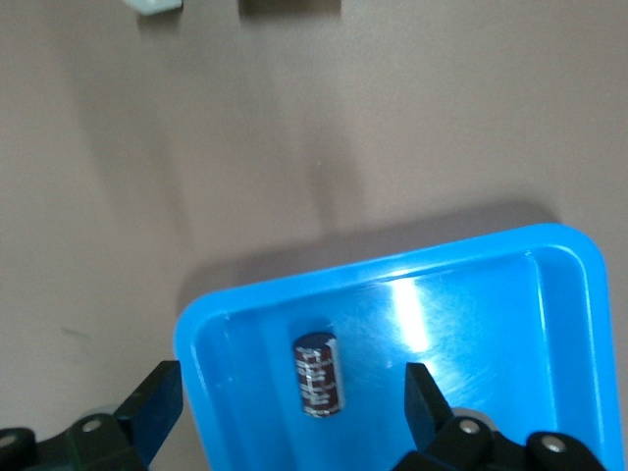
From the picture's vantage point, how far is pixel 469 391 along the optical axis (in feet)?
0.874

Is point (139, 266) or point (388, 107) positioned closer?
point (388, 107)

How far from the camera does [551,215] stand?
0.245 m

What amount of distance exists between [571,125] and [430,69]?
0.313ft

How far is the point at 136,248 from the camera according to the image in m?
0.255

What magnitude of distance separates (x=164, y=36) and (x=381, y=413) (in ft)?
0.944

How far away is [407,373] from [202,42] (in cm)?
21.8

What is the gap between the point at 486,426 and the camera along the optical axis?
0.104 meters

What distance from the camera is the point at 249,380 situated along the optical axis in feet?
0.880

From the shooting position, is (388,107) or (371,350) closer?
(388,107)

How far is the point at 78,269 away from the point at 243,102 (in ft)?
0.525

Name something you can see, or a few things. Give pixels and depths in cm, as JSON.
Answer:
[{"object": "electrolytic capacitor", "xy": [318, 374], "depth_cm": 23.7}]

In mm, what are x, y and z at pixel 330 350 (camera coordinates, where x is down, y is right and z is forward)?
(69, 8, 237)

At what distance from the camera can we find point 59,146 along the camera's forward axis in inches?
9.58

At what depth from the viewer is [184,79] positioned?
0.769 ft

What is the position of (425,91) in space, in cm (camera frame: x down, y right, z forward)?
(-9.1, 6.7, 23.3)

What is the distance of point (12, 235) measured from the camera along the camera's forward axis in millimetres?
255
